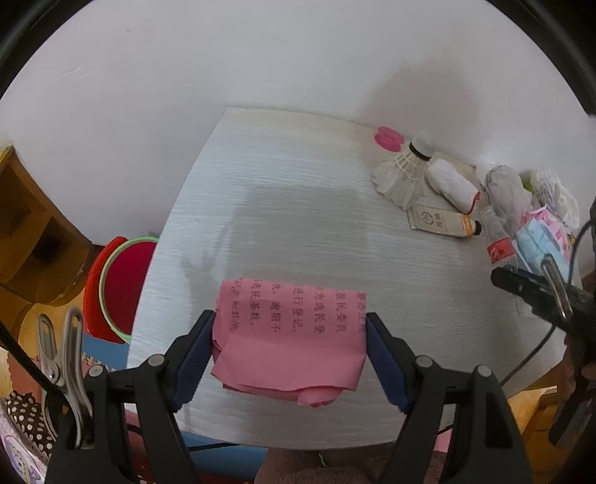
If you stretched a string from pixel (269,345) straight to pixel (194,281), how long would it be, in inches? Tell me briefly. The estimated distance from pixel (194,281) to pixel (269,345) is 4.0 inches.
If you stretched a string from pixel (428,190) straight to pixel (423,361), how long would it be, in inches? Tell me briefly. The estimated distance from pixel (423,361) to pixel (428,190) is 9.8 inches.
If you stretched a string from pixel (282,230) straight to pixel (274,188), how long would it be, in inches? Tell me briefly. The estimated distance from pixel (274,188) to pixel (282,230) is 1.9 inches.
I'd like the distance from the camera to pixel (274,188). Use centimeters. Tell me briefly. Pixel (274,188) lies at roughly 21.7 centimeters from the camera.
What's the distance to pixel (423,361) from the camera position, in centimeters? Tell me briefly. In this image, the depth of pixel (423,361) is roughly 7.0 centimeters.
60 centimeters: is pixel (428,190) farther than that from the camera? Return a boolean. False
